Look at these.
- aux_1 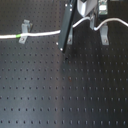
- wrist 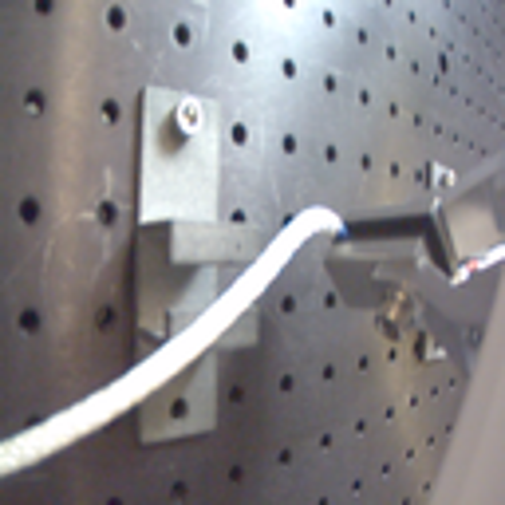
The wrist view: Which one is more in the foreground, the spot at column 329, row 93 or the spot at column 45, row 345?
The spot at column 45, row 345.
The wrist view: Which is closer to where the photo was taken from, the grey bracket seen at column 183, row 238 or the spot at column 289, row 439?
The grey bracket seen at column 183, row 238.
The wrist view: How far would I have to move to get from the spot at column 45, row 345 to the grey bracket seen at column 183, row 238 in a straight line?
4.9 centimeters.
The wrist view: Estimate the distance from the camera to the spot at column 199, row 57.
14.2 centimeters.
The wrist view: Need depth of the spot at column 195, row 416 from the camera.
13.9 centimeters.
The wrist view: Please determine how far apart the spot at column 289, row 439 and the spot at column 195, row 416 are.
5.0 centimeters.
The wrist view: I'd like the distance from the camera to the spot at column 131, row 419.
12.9 centimeters.
